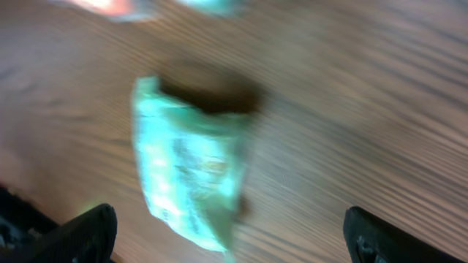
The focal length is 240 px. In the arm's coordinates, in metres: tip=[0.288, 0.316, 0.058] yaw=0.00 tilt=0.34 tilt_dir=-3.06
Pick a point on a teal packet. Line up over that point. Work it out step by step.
Teal packet: at (189, 141)
Where the gripper would land: (266, 142)
Gap right in the image ≈ -0.040 m
Gap up in the image ≈ 0.007 m
Image right, in the arm's axes = (cos(yaw), sin(yaw)) = (cos(0.00), sin(0.00)) = (1.000, 0.000)
Image up, in the arm's axes = (-sin(yaw), cos(yaw)) = (0.000, 1.000)
Move = gap right * image right + gap up * image up = -0.040 * (1.000, 0.000) + 0.007 * (0.000, 1.000) = (-0.040, 0.007) m
Target = tip + move = (0.288, 0.316) + (-0.040, 0.007) = (0.248, 0.323) m
Length of the move = sqrt((-0.040)^2 + 0.007^2) = 0.041 m
Already lined up (within 0.02 m)? 0.041 >= 0.02, so no
